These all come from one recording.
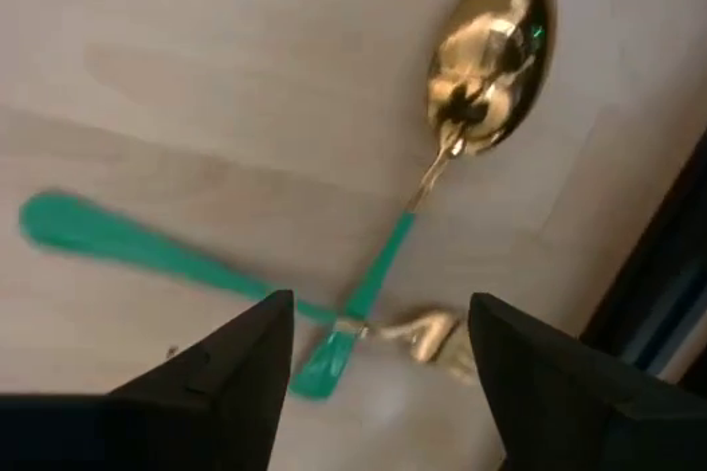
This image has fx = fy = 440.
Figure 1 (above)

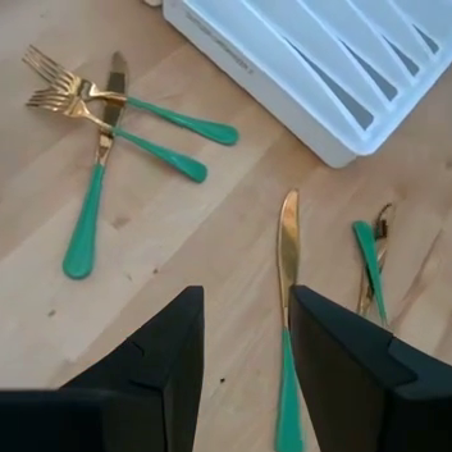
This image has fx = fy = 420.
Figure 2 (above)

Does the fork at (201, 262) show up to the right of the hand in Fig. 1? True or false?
false
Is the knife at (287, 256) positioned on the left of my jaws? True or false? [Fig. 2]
false
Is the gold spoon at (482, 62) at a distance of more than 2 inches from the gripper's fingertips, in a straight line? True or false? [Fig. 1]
true
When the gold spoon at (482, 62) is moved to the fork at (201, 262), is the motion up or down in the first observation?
down
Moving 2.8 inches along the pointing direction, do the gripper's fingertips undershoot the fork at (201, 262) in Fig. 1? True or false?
false
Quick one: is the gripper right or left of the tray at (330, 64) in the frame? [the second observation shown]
left
